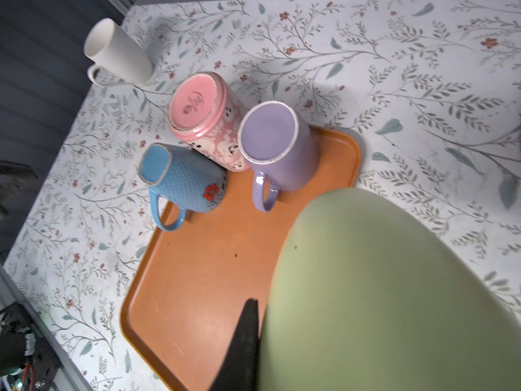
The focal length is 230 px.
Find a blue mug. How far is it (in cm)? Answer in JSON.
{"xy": [184, 179], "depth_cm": 29.5}
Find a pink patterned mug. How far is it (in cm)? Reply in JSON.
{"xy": [207, 111], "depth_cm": 25.8}
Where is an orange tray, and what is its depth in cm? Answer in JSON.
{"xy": [207, 266], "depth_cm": 33.9}
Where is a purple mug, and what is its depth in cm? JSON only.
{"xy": [278, 145], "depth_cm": 24.7}
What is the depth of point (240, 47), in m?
0.433
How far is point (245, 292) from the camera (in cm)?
30.7
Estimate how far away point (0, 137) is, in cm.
54.6
